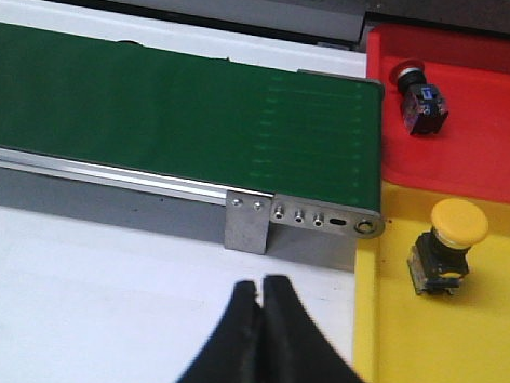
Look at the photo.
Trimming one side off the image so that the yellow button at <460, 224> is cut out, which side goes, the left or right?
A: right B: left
A

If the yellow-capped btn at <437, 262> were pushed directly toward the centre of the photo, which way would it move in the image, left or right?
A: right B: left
B

